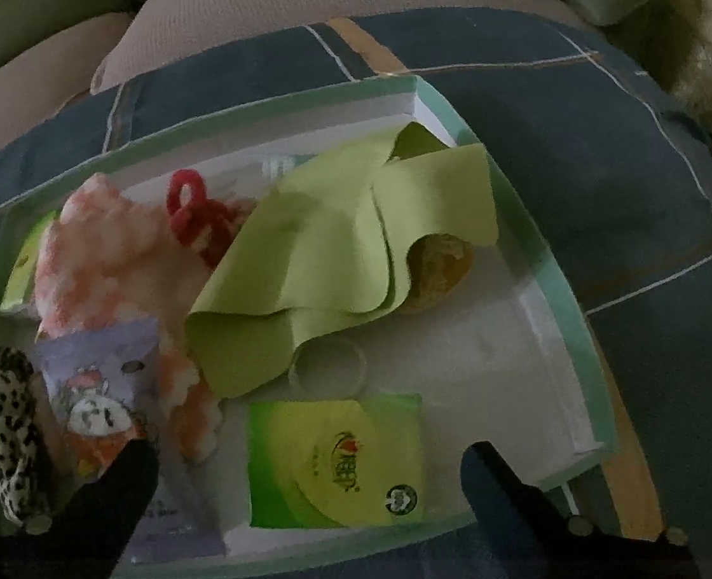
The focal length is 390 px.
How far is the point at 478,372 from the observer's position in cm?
15.9

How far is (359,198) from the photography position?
0.163 m

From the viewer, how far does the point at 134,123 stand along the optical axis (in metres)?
0.260

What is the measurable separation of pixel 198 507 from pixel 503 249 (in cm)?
18.1

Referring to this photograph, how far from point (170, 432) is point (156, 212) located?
3.59 inches

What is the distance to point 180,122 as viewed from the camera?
25.3 centimetres

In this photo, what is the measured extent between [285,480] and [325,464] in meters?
0.015

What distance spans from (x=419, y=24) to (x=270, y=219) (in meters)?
0.307

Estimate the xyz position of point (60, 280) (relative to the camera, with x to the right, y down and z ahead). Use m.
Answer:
(-0.116, -0.007, 0.123)

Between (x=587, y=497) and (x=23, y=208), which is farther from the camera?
(x=23, y=208)

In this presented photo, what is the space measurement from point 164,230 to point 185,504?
0.113 meters

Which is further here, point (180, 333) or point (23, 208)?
point (23, 208)

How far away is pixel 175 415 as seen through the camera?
0.435 feet

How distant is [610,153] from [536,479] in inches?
8.64

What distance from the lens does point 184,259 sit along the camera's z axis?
16.0cm

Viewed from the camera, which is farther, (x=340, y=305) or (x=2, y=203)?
(x=2, y=203)

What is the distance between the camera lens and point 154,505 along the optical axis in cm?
11.7

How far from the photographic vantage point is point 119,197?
0.519ft

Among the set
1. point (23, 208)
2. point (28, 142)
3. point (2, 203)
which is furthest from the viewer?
point (28, 142)

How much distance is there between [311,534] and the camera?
0.130 m

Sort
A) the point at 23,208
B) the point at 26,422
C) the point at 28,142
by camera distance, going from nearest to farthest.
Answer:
the point at 26,422 < the point at 23,208 < the point at 28,142

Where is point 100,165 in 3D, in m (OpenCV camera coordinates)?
(-0.158, -0.084, 0.200)

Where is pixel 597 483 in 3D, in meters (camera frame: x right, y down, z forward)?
(0.110, 0.080, 0.132)
